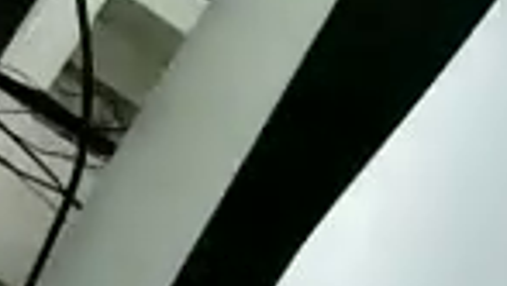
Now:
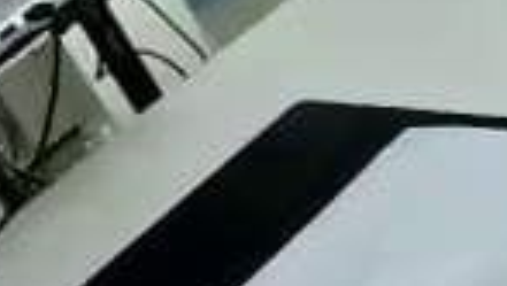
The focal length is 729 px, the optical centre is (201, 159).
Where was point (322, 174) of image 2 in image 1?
out of view
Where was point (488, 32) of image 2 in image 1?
out of view
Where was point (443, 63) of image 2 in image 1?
out of view
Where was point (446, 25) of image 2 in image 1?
out of view
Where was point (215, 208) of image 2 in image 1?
[365, 37]
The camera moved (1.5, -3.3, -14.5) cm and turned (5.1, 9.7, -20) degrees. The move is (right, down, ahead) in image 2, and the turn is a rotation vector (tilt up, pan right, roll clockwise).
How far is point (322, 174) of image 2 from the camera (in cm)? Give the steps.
Same point in image 1: out of view, so can't triangulate
Depth by eye: about 37.4 cm
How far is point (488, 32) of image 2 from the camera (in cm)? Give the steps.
Same point in image 1: out of view, so can't triangulate
Depth by eye: about 41.0 cm
